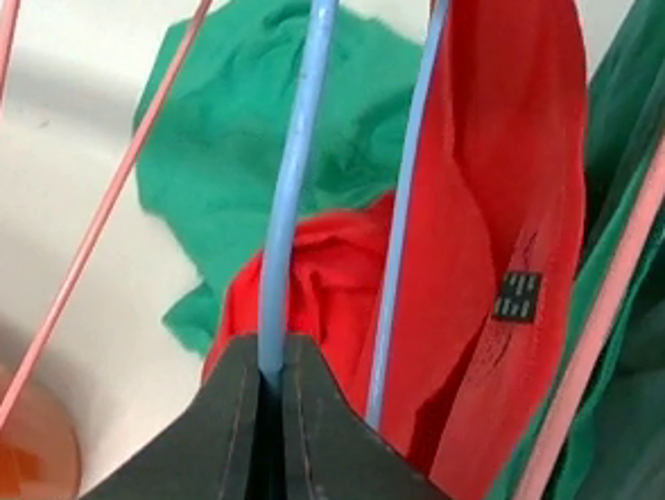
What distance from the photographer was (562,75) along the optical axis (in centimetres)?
25.1

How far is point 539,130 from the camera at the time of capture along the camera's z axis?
258 millimetres

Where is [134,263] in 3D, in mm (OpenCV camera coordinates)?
(-146, 10, 643)

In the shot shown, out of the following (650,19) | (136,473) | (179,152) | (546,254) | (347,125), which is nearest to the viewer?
(136,473)

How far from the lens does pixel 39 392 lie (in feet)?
1.847

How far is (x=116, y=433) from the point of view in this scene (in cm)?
59.6

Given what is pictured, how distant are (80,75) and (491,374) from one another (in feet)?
1.798

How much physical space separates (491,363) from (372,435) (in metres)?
0.172

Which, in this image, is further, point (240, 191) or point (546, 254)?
point (240, 191)

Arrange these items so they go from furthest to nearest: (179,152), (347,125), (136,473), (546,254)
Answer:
(179,152) > (347,125) > (546,254) > (136,473)

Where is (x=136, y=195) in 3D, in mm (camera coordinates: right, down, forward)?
(-149, -41, 665)

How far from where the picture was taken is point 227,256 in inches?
23.75

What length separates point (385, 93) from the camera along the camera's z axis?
0.608 m

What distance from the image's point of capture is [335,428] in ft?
0.333

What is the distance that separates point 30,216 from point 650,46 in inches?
18.72

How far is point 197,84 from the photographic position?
669 millimetres

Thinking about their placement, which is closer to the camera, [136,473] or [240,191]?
[136,473]

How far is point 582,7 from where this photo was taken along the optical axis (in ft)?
2.166

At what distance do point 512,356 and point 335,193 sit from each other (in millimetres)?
339

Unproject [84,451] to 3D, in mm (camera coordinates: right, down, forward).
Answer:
(-170, 138, 595)

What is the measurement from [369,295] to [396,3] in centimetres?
28.8

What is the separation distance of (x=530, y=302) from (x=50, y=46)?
58.8 centimetres

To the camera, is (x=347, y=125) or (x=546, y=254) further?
(x=347, y=125)
